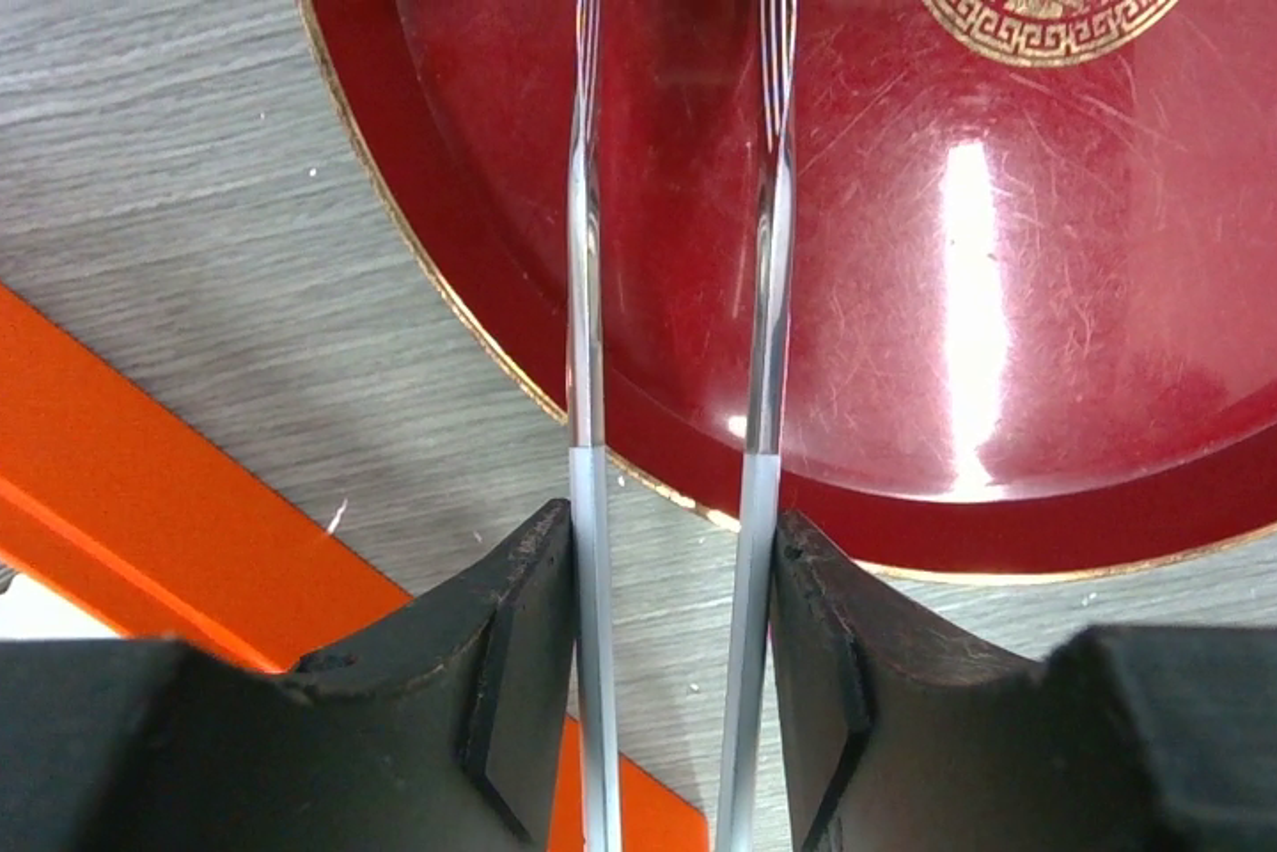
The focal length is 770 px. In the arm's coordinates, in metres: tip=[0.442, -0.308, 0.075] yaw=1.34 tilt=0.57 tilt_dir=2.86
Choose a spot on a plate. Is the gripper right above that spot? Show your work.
Plate: at (1112, 347)
Spot straight below the gripper: (668, 472)
Gap right in the image ~ 0.110 m
Gap up in the image ~ 0.025 m
Image right, in the arm's axes = (cos(yaw), sin(yaw)) = (cos(1.34), sin(1.34)) = (0.229, 0.973)
Image up, in the arm's axes = (-sin(yaw), cos(yaw)) = (-0.973, 0.229)
Move = gap right * image right + gap up * image up = 0.110 * (0.229, 0.973) + 0.025 * (-0.973, 0.229) = (0.001, 0.113) m
Target = tip + move = (0.442, -0.308) + (0.001, 0.113) = (0.443, -0.195) m
Distance to move = sqrt(0.001**2 + 0.113**2) = 0.113 m
Lined up (within 0.02 m)? 0.113 >= 0.02, so no
